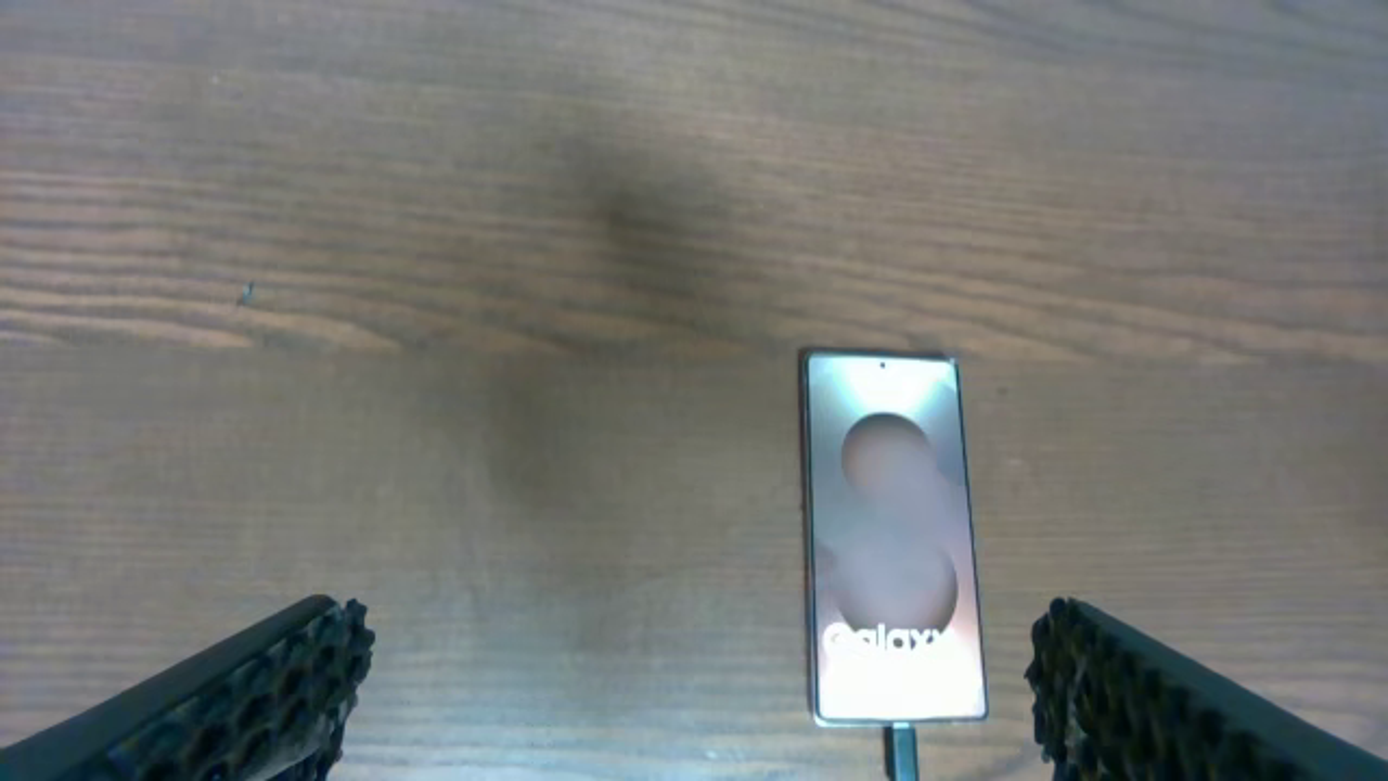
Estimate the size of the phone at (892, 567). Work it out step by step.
Physical size ≈ 16.2 cm
Edge pixels: (881, 355), (900, 721)
Size in pixels = sqrt((900 - 881)^2 + (721 - 355)^2) = 366 px
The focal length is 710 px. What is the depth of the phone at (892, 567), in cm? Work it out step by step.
Depth = focal length * physical size / size in pixels = 710 * 16.2 / 366 = 31.4 cm
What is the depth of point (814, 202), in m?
0.37
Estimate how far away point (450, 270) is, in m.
0.33
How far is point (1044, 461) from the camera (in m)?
0.35
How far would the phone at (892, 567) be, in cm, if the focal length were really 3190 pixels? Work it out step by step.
Depth = focal length * physical size / size in pixels = 3190 * 16.2 / 366 = 141.2 cm
